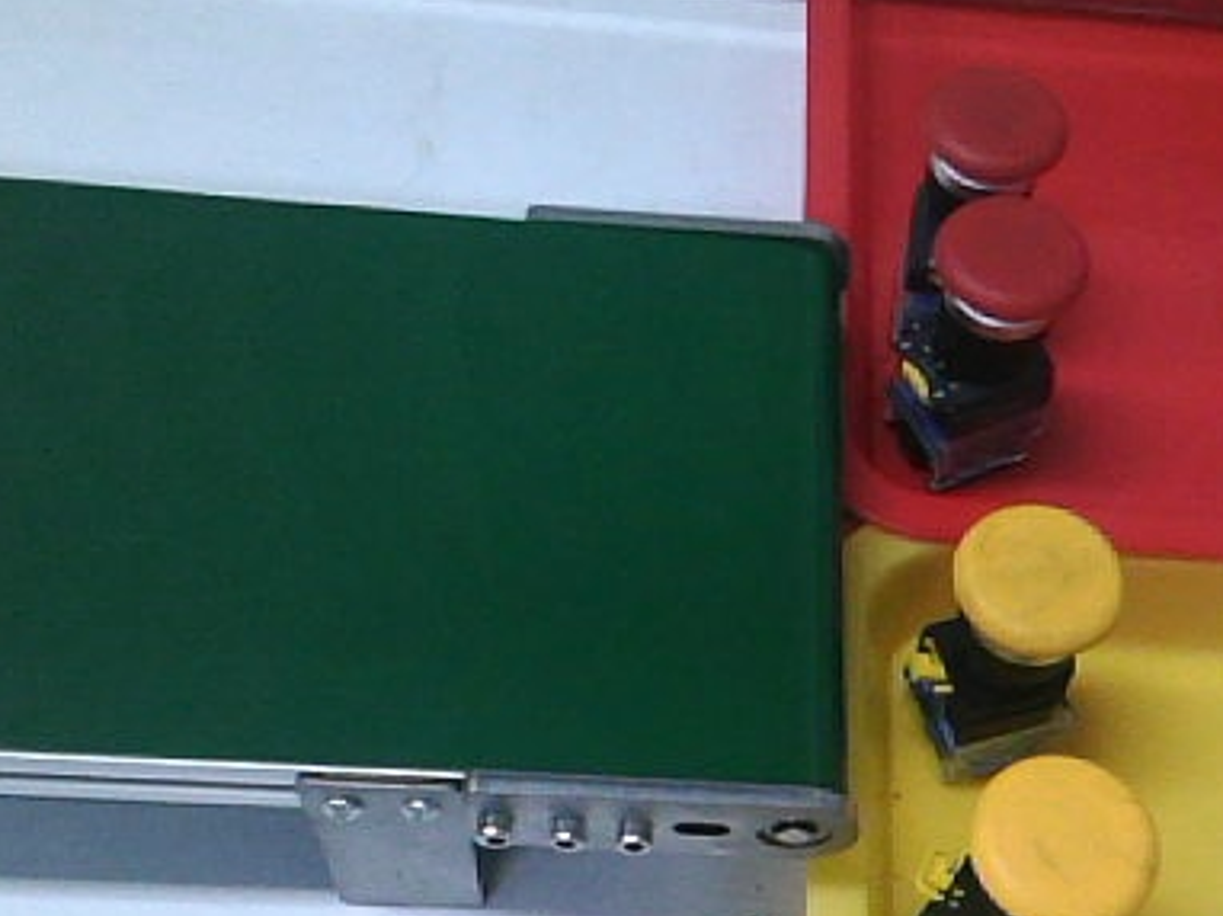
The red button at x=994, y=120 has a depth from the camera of 15.9 in.
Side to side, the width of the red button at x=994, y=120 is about 1.4 in.
